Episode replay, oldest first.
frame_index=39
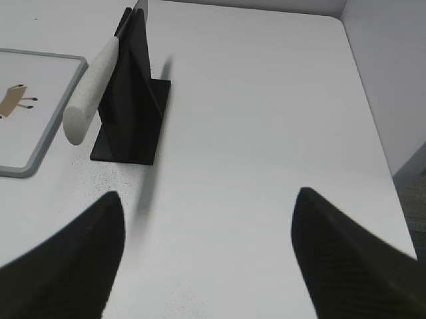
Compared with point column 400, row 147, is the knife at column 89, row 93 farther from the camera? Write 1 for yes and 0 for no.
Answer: 0
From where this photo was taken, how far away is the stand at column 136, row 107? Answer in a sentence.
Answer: I'd say 0.411 meters.
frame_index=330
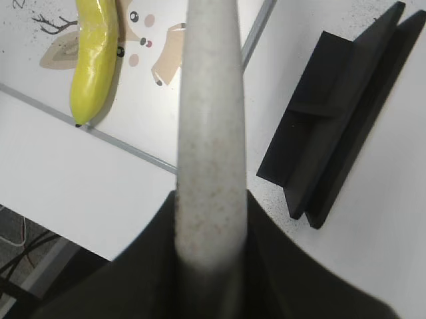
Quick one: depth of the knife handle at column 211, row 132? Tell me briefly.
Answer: Around 0.075 meters.
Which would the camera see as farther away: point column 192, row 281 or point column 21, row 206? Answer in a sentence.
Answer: Point column 21, row 206 is farther.
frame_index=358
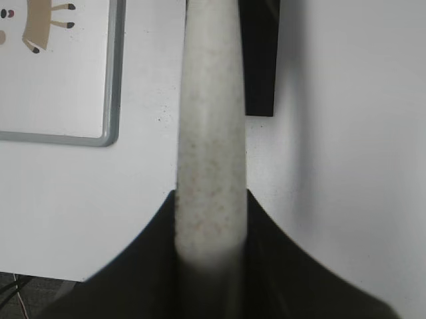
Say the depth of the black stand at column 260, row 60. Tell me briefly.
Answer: 0.267 meters.
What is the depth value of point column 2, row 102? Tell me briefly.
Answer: Close to 0.297 meters.
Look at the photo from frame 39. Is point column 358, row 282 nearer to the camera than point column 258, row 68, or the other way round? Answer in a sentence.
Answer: Pretty sure it's point column 358, row 282.
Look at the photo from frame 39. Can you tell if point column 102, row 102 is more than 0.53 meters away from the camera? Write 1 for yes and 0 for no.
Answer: 0
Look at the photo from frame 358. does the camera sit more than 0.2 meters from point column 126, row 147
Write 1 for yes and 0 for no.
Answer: 1
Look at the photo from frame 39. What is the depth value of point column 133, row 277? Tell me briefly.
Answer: Somewhere near 0.326 meters.
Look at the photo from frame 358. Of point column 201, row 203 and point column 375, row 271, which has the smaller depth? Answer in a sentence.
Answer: Point column 201, row 203 is the nearer one.
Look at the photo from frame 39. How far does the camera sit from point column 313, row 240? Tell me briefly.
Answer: 0.102 meters, roughly.
